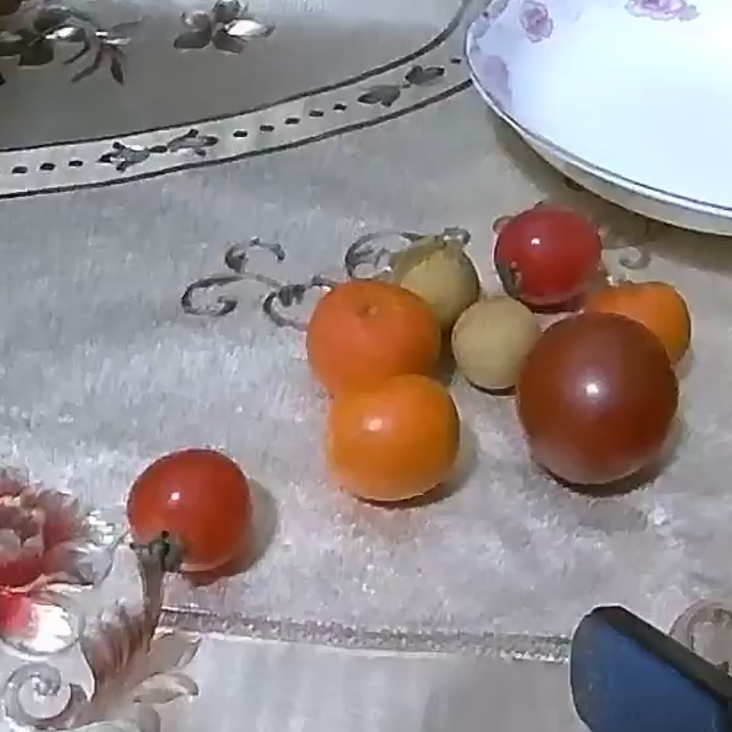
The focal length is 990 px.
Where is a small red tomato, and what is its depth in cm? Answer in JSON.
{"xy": [189, 494], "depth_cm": 21.6}
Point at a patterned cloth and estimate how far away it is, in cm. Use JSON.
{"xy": [64, 266], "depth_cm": 30.9}
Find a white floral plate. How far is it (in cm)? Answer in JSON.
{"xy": [707, 97], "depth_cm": 35.0}
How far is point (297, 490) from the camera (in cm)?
24.4
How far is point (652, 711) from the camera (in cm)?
11.3
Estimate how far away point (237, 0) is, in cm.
42.4
